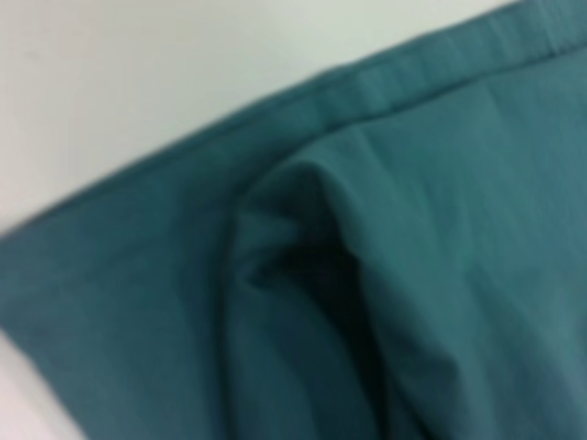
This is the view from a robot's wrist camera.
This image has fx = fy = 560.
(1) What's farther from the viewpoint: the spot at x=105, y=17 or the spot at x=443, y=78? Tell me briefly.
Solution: The farther one is the spot at x=443, y=78.
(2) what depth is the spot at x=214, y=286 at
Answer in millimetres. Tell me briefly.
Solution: Approximately 193 millimeters.
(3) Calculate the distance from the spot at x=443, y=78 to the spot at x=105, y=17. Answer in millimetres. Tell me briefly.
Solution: I'd say 175 millimeters.
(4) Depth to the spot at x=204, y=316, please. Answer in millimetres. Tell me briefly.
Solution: Roughly 189 millimeters from the viewpoint.
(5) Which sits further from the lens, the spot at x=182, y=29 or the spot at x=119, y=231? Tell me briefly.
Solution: Probably the spot at x=182, y=29.
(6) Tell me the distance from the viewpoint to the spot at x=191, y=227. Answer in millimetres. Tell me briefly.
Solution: That's 196 millimeters.
